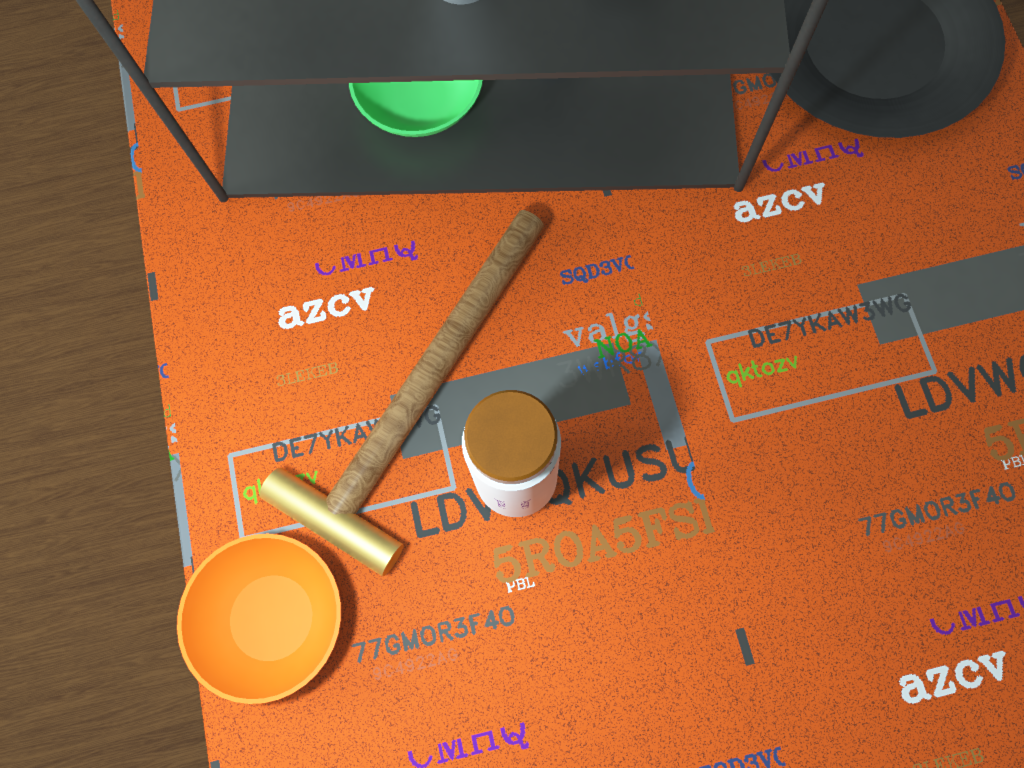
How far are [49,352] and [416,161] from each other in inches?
36.06

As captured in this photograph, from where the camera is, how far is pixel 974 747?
1.979 feet

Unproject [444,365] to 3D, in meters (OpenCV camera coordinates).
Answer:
(-0.051, -0.014, 0.670)

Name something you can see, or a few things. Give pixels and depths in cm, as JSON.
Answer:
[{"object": "jar", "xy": [513, 452], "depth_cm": 52.5}]

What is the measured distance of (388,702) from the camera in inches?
24.51

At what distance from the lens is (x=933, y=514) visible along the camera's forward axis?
64.9cm

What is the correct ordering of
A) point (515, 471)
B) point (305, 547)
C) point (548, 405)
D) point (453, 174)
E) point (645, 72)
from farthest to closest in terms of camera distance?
point (453, 174), point (548, 405), point (305, 547), point (645, 72), point (515, 471)

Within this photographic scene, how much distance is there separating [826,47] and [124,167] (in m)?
1.160

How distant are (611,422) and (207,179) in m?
0.375

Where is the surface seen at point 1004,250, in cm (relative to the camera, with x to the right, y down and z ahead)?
(39.6, -10.7, 70.7)

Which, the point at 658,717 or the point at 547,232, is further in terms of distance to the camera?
the point at 547,232

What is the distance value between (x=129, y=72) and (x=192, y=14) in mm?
67

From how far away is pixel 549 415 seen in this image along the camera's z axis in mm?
530

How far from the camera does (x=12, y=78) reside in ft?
4.993

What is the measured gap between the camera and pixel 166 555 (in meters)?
1.280

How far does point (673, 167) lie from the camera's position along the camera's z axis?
0.730 meters

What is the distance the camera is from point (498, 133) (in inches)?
29.29

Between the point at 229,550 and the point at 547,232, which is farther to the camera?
the point at 547,232
